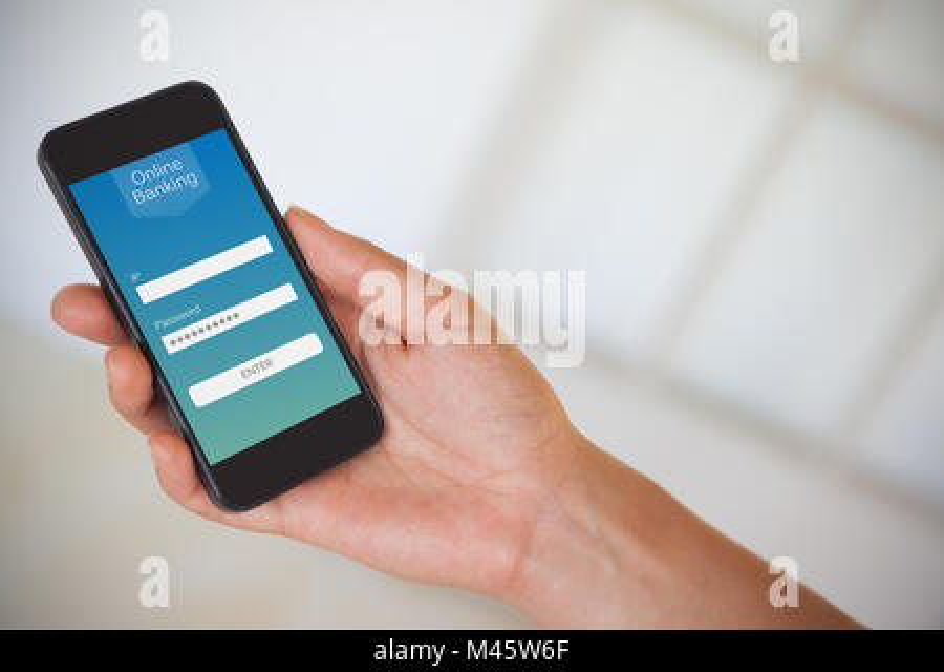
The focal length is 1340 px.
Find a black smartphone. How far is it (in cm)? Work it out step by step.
Location: (210, 292)
Edges: (114, 108), (311, 473)
Apparent size = √((311 − 114)² + (473 − 108)²) = 415 px
Physical size ≈ 12.0 cm
Depth = focal length × physical size / apparent size = 1340 × 12.0 / 415 = 38.7 cm
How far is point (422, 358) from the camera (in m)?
0.406
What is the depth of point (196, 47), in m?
0.525
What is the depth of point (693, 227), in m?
0.541
